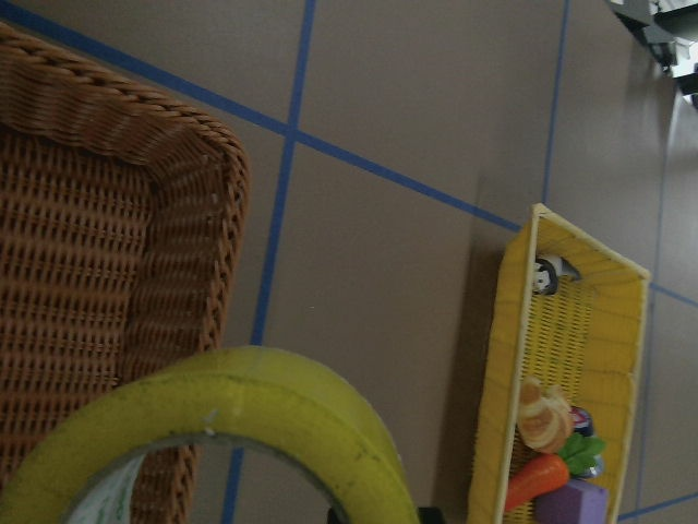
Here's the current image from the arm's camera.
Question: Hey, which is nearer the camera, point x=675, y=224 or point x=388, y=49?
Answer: Point x=388, y=49.

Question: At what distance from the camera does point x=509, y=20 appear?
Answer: 0.609 meters.

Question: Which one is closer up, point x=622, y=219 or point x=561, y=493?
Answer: Point x=561, y=493.

